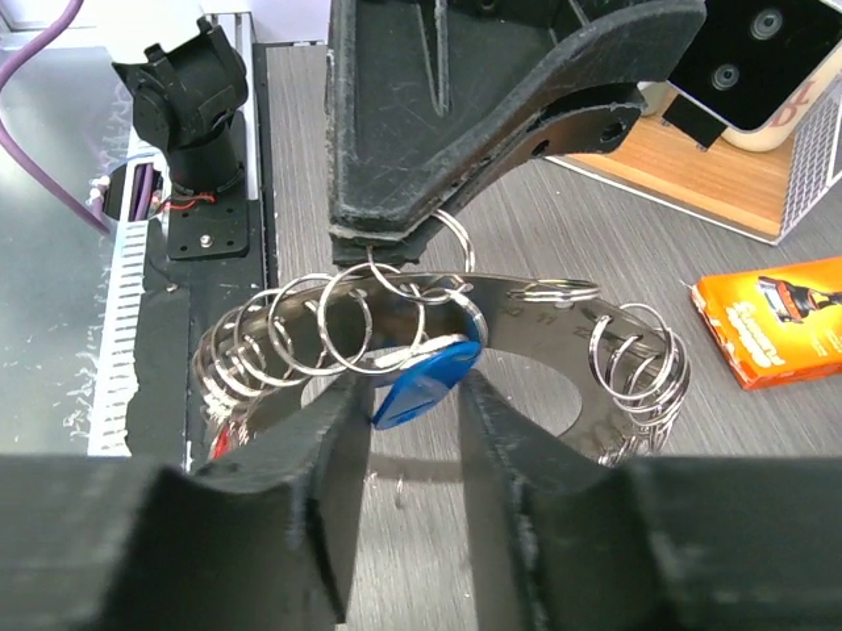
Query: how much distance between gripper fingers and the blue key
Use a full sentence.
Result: Distance from the claw tips to the blue key is estimated at 0.025 m.
